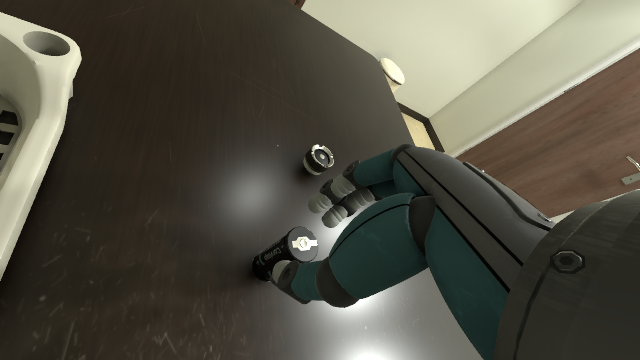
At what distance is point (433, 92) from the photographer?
244.2 cm

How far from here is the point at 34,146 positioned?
131 millimetres

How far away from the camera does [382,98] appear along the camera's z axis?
1.600 ft

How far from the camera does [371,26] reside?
1793 mm

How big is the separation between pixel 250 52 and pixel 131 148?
198 mm

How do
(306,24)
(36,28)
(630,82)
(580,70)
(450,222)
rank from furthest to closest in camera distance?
(580,70)
(630,82)
(306,24)
(36,28)
(450,222)

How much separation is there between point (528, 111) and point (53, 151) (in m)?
2.651

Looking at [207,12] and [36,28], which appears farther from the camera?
[207,12]

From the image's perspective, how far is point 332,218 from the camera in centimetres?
16.7

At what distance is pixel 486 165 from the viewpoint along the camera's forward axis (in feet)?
7.263

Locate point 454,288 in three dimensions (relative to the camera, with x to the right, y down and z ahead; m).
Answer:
(0.030, 0.024, 0.058)

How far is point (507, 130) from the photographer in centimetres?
212.9

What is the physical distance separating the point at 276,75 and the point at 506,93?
2.556 metres

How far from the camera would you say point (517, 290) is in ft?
0.141

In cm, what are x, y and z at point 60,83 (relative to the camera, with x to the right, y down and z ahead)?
(-14.2, -5.3, 14.0)

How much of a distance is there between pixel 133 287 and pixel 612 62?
2696mm

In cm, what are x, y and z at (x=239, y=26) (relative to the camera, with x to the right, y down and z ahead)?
(-10.4, -19.8, 33.0)

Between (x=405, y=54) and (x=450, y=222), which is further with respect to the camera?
(x=405, y=54)

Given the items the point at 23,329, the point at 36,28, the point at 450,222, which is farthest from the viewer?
the point at 36,28

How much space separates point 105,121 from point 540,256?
23.5cm

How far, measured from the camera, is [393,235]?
0.244ft

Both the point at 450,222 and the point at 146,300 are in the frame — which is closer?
the point at 450,222

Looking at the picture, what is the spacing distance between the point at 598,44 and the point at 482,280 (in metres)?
2.722
